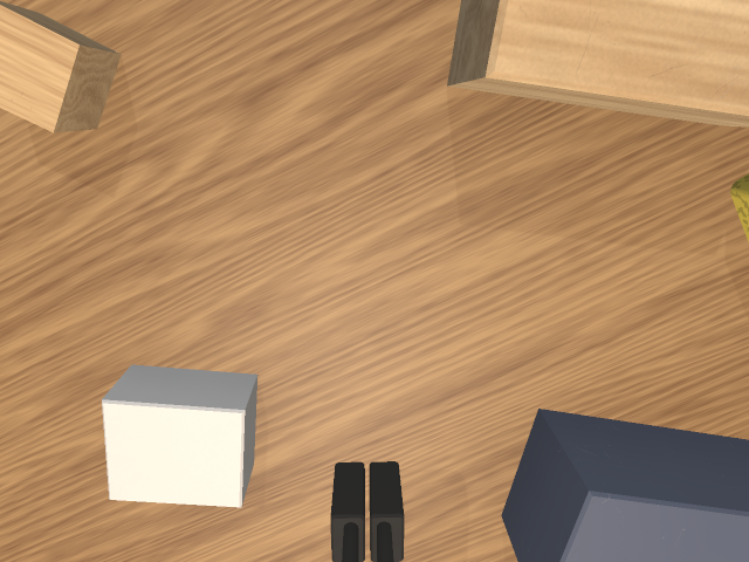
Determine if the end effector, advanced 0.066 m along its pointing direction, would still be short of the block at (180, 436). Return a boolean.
False
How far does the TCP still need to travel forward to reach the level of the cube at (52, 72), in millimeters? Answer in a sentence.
In the pointing direction, the distance still to close between the jaws and the cube at (52, 72) is 32 mm.
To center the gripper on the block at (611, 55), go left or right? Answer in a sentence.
From the hand's current position, the block at (611, 55) is to the right.
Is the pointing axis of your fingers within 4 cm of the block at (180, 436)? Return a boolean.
False
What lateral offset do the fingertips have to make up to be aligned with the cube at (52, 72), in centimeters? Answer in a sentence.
Compared with the fingertips, the cube at (52, 72) sits off to the side by 7.7 cm left.
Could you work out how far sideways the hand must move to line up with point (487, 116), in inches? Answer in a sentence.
The horizontal offset in the image from the tool tip to point (487, 116) is 1.5 in right.
